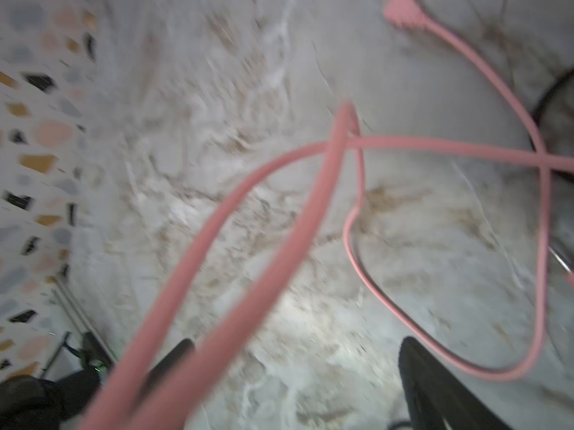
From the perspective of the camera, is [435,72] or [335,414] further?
[335,414]

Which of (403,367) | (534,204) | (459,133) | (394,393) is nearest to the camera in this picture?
(403,367)

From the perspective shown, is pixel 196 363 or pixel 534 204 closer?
pixel 196 363

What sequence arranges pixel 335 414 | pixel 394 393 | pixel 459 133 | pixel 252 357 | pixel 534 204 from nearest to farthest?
pixel 534 204 < pixel 459 133 < pixel 394 393 < pixel 335 414 < pixel 252 357

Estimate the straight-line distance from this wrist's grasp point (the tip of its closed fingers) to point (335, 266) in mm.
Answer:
124

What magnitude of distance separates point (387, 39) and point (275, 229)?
0.593 ft

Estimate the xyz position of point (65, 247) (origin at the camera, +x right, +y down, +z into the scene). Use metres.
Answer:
(-0.540, 0.074, 0.620)

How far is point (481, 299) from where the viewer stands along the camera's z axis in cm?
15.5

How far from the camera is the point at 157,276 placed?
1.213 feet

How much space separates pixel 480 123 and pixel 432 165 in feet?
0.120

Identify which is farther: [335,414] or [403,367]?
[335,414]

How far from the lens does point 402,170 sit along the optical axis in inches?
7.12

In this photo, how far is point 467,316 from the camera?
159 millimetres

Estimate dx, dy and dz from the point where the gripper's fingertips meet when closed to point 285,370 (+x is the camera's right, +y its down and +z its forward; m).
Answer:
(-0.005, 0.096, 0.149)

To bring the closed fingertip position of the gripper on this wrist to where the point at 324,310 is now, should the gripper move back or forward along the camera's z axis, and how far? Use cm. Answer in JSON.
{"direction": "forward", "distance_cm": 12.4}

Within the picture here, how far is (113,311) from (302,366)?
393 mm

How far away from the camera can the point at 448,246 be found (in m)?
0.165

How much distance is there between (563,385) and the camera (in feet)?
0.439

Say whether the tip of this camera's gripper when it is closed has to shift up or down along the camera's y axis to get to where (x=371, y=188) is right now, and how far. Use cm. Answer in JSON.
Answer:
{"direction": "up", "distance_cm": 7.0}

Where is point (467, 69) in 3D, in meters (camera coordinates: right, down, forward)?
(0.123, -0.093, 0.157)

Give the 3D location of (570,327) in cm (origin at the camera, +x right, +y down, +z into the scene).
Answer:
(16.4, 6.1, 13.1)

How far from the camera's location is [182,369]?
3.35 inches

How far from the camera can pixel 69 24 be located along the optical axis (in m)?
0.502

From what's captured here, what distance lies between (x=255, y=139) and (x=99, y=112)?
401mm

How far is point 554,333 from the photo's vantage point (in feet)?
0.445

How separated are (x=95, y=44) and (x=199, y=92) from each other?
1.129 ft

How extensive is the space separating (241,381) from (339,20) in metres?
0.356
